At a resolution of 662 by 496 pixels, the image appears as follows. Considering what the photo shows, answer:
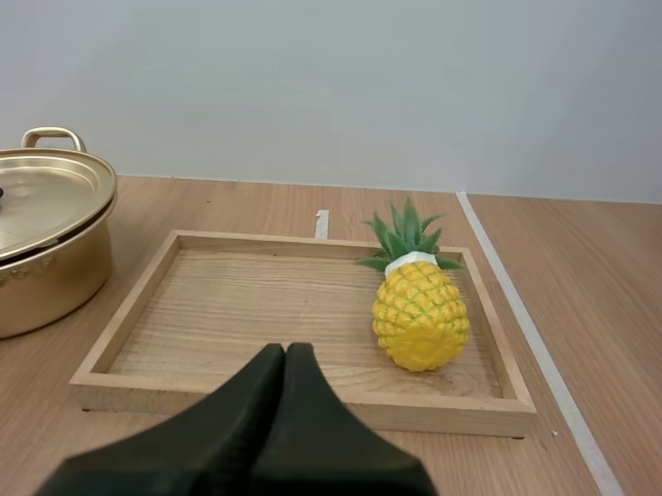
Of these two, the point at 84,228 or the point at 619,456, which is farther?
the point at 84,228

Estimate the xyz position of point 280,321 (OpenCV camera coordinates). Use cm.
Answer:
(-3.8, 5.1, 29.0)

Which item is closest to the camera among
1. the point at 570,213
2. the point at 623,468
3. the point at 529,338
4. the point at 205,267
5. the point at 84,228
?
the point at 623,468

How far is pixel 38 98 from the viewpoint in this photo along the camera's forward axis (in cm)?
43.6

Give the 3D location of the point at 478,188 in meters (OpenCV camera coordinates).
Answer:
(0.177, -0.078, 0.488)

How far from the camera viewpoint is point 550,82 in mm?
414

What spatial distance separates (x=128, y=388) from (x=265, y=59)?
33.3cm

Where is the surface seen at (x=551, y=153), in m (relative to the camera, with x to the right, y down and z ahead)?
(0.253, -0.114, 0.461)

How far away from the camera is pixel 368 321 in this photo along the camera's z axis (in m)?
0.295

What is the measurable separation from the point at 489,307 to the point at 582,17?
0.996ft

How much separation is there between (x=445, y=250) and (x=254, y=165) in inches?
9.91

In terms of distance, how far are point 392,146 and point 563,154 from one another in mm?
199

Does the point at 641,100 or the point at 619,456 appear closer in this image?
the point at 619,456

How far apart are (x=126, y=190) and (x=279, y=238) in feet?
0.735

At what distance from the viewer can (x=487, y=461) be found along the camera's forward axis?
8.74 inches

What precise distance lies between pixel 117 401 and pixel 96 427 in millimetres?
18

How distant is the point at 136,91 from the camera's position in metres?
0.429

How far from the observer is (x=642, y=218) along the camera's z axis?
1.535 feet

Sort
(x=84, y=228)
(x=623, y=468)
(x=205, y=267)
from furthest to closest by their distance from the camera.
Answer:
(x=205, y=267) > (x=84, y=228) > (x=623, y=468)

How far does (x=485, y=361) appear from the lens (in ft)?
0.891

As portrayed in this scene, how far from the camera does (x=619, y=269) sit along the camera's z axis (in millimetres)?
381

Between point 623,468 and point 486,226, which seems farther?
point 486,226

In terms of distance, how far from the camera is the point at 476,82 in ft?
1.365
